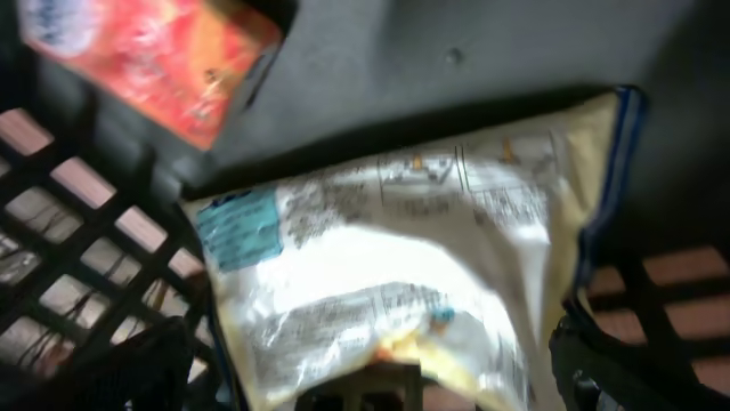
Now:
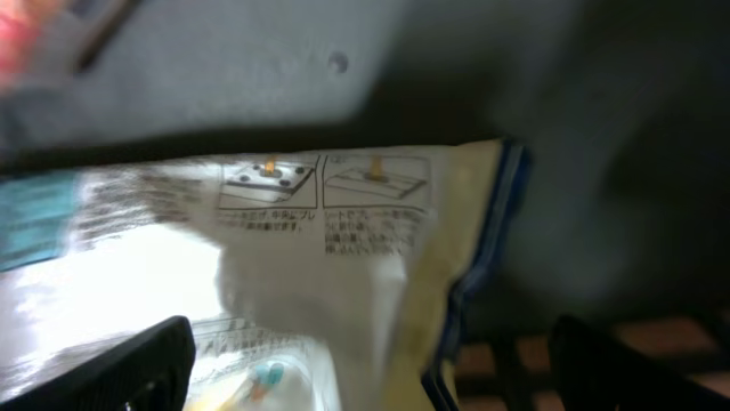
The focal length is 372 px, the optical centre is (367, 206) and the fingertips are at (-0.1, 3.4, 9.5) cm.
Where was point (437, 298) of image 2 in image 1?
[570, 244]
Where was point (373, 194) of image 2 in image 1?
[509, 175]
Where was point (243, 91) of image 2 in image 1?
[374, 97]
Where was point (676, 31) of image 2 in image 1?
out of view
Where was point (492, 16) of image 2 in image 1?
out of view
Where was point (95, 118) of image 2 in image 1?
[258, 139]
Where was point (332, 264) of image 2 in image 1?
[485, 234]
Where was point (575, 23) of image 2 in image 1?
out of view
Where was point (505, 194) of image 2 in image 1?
[626, 143]
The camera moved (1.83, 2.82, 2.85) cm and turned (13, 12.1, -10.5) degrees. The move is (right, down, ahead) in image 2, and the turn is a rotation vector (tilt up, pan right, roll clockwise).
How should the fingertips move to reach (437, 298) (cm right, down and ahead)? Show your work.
Match in image 1: (570, 244)
Lens distortion: small
With the camera's turn undone = (570, 244) rotated by (-13, -12.1, 10.5) degrees = (469, 355)
Disparity in y = 355 - 298 = 57 px
Pixels from centre = 355 - 206 = 149 px
Depth = (focal length * move down - pixels from centre * move ahead) / disparity = (372 * 2.82 - 149 * 2.85) / 57 = (1049.04 - 424.65) / 57 = 624.39 / 57 = 11.0 cm
Right of the camera = (x - centre x) * depth / focal length = (437 - 367) * 11.0 / 372 = 2.1 cm
Down from the camera = (y - centre y) * depth / focal length = (298 - 206) * 11.0 / 372 = 2.7 cm
From the fingertips = (right, down, depth) - fingertips = (2.1, 2.7, 11.0) - (-0.1, 3.4, 9.5) = (2.2, -0.7, 1.5) cm
Would the fingertips close on that exact spot? no
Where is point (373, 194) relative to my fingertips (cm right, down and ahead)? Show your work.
Match in image 1: (509, 175)
Lens distortion: small
With the camera's turn undone = (509, 175) rotated by (-13, -12.1, 10.5) degrees = (421, 277)
Disparity in y = 277 - 194 = 83 px
Pixels from centre = 277 - 206 = 71 px
Depth = (focal length * move down - pixels from centre * move ahead) / disparity = (372 * 2.82 - 71 * 2.85) / 83 = (1049.04 - 202.35) / 83 = 846.69 / 83 = 10.2 cm
Right of the camera = (x - centre x) * depth / focal length = (373 - 367) * 10.2 / 372 = 0.2 cm
Down from the camera = (y - centre y) * depth / focal length = (194 - 206) * 10.2 / 372 = -0.3 cm
From the fingertips = (right, down, depth) - fingertips = (0.2, -0.3, 10.2) - (-0.1, 3.4, 9.5) = (0.3, -3.7, 0.7) cm
Would the fingertips close on that exact spot? no
